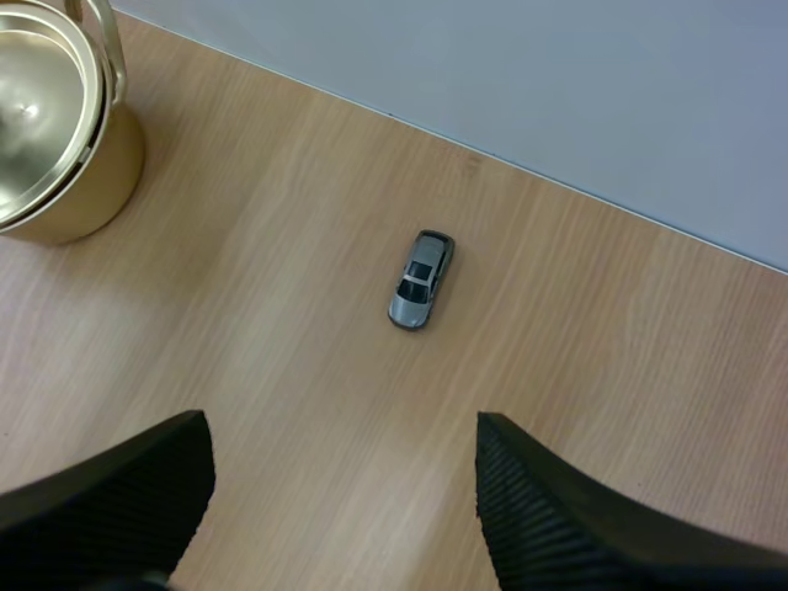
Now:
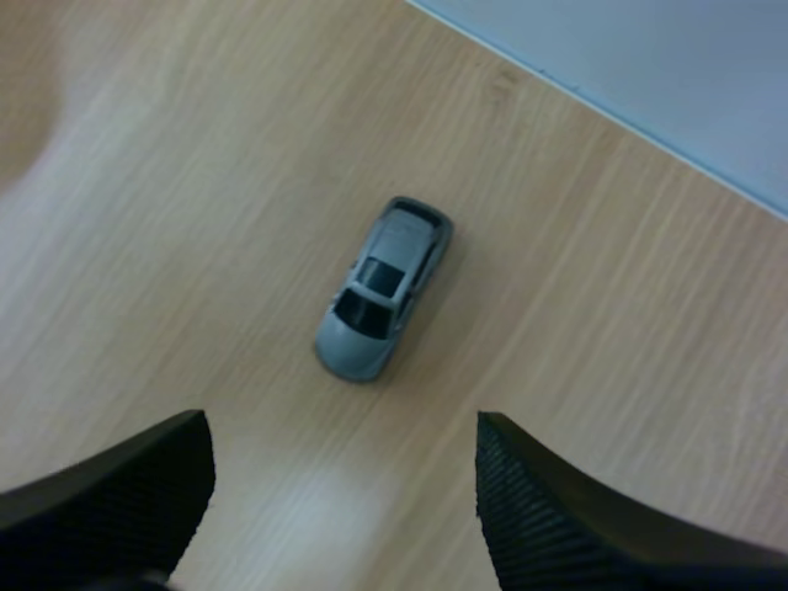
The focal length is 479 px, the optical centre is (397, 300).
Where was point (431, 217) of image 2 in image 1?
[442, 238]
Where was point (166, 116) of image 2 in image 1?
[290, 204]
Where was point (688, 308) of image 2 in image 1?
[591, 270]
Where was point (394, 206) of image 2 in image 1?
[422, 234]
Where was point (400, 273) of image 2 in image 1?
[430, 267]
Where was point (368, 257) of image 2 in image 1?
[412, 262]
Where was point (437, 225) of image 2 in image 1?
[446, 241]
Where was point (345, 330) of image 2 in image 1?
[404, 301]
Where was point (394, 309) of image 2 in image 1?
[428, 286]
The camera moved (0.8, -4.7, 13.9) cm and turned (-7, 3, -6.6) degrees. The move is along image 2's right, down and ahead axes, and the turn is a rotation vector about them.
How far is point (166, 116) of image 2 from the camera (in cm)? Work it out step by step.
In image 1: (290, 204)
Lens distortion: small
Corrected for the turn = (290, 204) rotated by (7, -3, 6.6) degrees = (275, 126)
Parallax in x = 275 − 166 = 109 px
Pixels from centre = 275 − 397 = -122 px
Depth = (focal length × move right − pixels from centre × move ahead) / parallax = (479 × 0.8 − (-122) × 13.9) / 109 = (383.2 − (-1695.8)) / 109 = 2079 / 109 = 19.1 cm
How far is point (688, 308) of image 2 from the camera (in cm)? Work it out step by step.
In image 1: (591, 270)
Lens distortion: small
Corrected for the turn = (591, 270) rotated by (7, -3, 6.6) degrees = (570, 233)
Parallax in x = 570 − 688 = -118 px
Pixels from centre = 570 − 397 = 173 px
Depth = (focal length × move right − pixels from centre × move ahead) / parallax = (479 × 0.8 − 173 × 13.9) / (-118) = (383.2 − 2404.7) / (-118) = -2021.5 / (-118) = 17.1 cm
